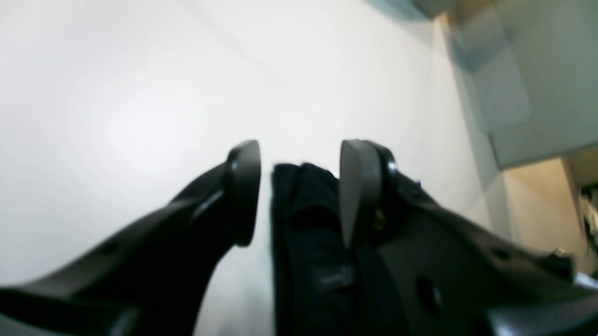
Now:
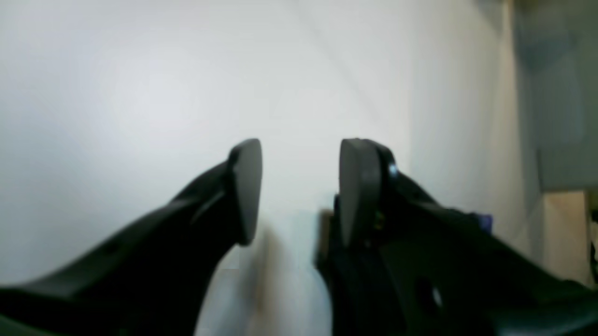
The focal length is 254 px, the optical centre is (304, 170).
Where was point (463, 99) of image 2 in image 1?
[395, 100]
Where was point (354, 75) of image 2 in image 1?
[282, 87]
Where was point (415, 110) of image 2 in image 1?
[344, 111]
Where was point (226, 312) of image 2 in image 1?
hidden
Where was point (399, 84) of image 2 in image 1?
[326, 91]
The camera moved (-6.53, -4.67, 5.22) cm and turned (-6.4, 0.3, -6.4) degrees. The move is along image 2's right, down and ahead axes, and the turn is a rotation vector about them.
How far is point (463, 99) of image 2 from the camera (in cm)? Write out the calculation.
In image 1: (395, 100)
Lens distortion: small
Without the rotation = (395, 100) rotated by (6.4, -0.3, 6.4) degrees = (406, 80)
Shift in x = 406 - 463 = -57 px
Pixels from centre = 406 - 304 = 102 px
Depth = (focal length * move right - pixels from centre * move ahead) / shift = (254 * (-6.53) - 102 * 5.22) / (-57) = (-1658.62 - 532.44) / (-57) = -2191.06 / (-57) = 38.4 cm
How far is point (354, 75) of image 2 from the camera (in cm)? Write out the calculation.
In image 1: (282, 87)
Lens distortion: small
Without the rotation = (282, 87) rotated by (6.4, -0.3, 6.4) degrees = (291, 52)
Shift in x = 291 - 354 = -63 px
Pixels from centre = 291 - 304 = -13 px
Depth = (focal length * move right - pixels from centre * move ahead) / shift = (254 * (-6.53) - (-13) * 5.22) / (-63) = (-1658.62 - (-67.86)) / (-63) = -1590.76 / (-63) = 25.3 cm
